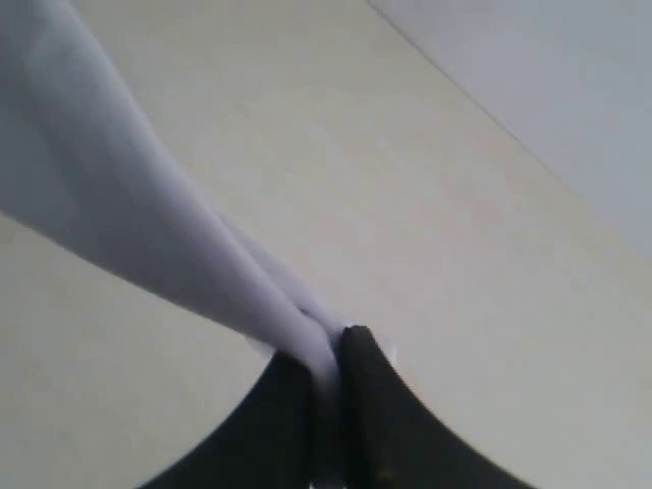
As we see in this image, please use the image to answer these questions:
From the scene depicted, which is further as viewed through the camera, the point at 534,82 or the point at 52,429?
the point at 534,82

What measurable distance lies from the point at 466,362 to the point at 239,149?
0.938 feet

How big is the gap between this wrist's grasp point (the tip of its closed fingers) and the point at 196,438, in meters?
0.308

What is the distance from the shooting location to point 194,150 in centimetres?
46.1

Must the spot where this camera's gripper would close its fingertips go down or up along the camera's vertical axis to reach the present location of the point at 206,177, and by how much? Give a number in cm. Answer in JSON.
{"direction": "up", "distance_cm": 7.5}

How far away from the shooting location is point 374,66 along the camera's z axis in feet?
1.807

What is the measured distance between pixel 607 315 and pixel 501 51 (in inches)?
11.14

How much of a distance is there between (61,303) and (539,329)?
0.423m

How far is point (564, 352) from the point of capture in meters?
0.485

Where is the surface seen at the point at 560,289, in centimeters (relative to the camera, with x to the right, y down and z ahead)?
(23.7, 6.5, 50.8)

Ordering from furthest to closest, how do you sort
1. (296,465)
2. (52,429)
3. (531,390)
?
(531,390), (52,429), (296,465)

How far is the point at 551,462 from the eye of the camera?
0.444 metres

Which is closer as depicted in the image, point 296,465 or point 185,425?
point 296,465

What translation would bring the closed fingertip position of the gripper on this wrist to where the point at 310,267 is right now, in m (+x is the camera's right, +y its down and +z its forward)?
(-0.012, 0.006, 0.330)

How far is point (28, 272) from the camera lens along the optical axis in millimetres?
394

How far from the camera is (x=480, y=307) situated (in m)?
0.480

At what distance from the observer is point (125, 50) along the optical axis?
18.91 inches

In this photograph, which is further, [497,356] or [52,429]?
[497,356]

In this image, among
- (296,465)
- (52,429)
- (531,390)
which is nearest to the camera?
(296,465)

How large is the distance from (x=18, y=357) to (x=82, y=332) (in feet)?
0.147

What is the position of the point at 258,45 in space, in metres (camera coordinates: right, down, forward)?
(-0.069, -0.187, 0.524)

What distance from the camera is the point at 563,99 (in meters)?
0.467

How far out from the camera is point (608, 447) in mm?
462

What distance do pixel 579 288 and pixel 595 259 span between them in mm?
42

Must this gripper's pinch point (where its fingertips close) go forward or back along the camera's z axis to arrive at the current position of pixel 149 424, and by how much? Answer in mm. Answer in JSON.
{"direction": "forward", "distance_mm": 258}

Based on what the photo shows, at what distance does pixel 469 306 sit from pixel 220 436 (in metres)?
0.434

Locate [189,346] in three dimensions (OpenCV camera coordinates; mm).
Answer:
(-108, 97, 403)
